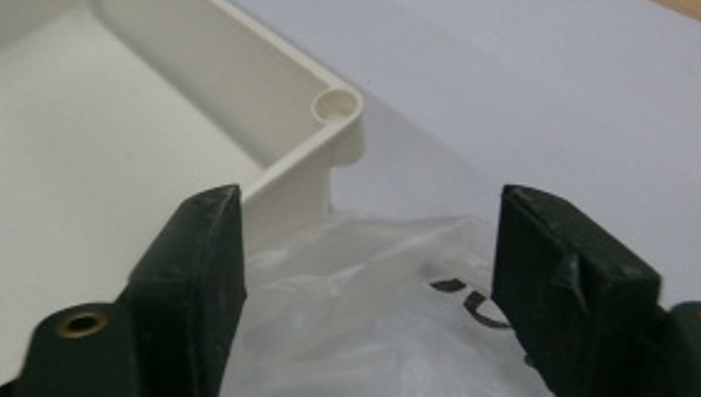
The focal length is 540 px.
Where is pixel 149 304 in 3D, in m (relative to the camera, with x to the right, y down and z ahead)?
(-0.027, 0.014, 0.070)

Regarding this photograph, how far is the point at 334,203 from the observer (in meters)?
0.270

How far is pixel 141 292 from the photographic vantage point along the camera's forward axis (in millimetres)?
71

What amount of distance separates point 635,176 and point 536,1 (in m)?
0.141

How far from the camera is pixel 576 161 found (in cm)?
26.7

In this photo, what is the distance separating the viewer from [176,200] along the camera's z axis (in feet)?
0.904

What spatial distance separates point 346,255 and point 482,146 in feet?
0.488

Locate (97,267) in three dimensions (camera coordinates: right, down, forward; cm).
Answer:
(-12.4, 3.4, 25.9)

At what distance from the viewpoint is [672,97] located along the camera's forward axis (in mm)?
282

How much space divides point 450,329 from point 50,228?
0.209 metres

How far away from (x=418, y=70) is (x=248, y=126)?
0.348 ft

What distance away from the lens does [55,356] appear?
62mm

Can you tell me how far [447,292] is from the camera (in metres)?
0.226

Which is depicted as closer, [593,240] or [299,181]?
[593,240]

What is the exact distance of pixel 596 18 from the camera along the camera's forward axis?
324mm

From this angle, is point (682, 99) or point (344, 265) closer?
point (344, 265)

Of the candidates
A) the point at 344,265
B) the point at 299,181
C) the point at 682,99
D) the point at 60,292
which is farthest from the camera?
the point at 682,99
